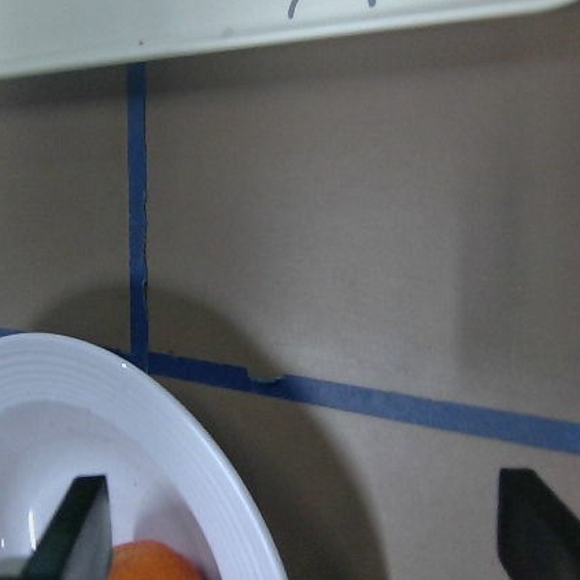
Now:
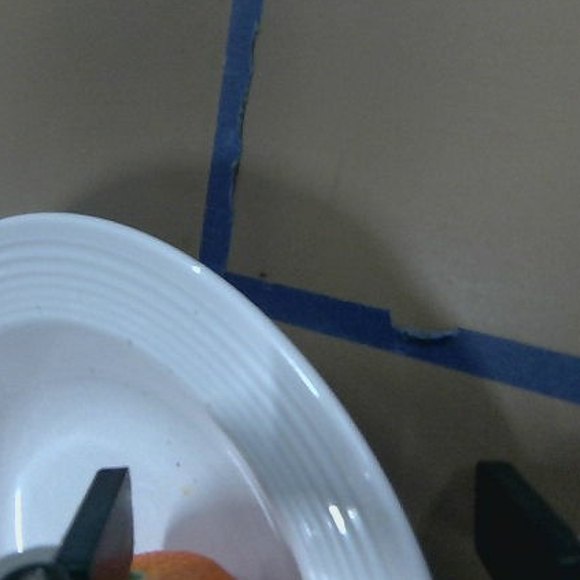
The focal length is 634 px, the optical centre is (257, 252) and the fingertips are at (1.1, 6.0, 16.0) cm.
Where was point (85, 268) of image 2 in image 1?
[55, 366]
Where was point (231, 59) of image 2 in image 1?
[132, 214]
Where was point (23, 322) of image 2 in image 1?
[20, 404]
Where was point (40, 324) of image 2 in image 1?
[31, 404]
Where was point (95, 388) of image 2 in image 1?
[74, 441]
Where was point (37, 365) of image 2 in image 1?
[33, 430]
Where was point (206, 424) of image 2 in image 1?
[147, 455]
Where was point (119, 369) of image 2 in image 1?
[87, 427]
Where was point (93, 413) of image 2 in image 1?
[75, 457]
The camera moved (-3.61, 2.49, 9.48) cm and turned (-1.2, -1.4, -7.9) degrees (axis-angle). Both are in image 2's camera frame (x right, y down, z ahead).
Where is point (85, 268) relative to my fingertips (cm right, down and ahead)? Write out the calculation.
In image 1: (55, 366)
Lens distortion: small
Without the rotation = (55, 366) rotated by (1.2, 1.4, 7.9) degrees = (60, 324)
Shift in y = 324 - 268 = 56 px
Pixels from centre = 324 - 252 = 72 px
Depth = (focal length * move down - pixels from centre * move ahead) / shift = (634 * 2.49 - 72 * 9.48) / 56 = (1578.66 - 682.56) / 56 = 896.1 / 56 = 16.0 cm
Right of the camera = (x - centre x) * depth / focal length = (85 - 257) * 16.0 / 634 = -4.3 cm
Down from the camera = (y - centre y) * depth / focal length = (268 - 252) * 16.0 / 634 = 0.4 cm
From the fingertips = (right, down, depth) - fingertips = (-4.3, 0.4, 16.0) - (1.1, 6.0, 16.0) = (-5.4, -5.6, 0.0) cm
Between the fingers? no
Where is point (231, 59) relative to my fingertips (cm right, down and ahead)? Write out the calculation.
In image 1: (132, 214)
Lens distortion: small
Without the rotation = (132, 214) rotated by (1.2, 1.4, 7.9) degrees = (155, 185)
Shift in y = 185 - 59 = 126 px
Pixels from centre = 185 - 252 = -67 px
Depth = (focal length * move down - pixels from centre * move ahead) / shift = (634 * 2.49 - (-67) * 9.48) / 126 = (1578.66 - (-635.16)) / 126 = 2213.82 / 126 = 17.6 cm
Right of the camera = (x - centre x) * depth / focal length = (231 - 257) * 17.6 / 634 = -0.7 cm
Down from the camera = (y - centre y) * depth / focal length = (59 - 252) * 17.6 / 634 = -5.4 cm
From the fingertips = (right, down, depth) - fingertips = (-0.7, -5.4, 17.6) - (1.1, 6.0, 16.0) = (-1.8, -11.4, 1.6) cm
Between the fingers? no
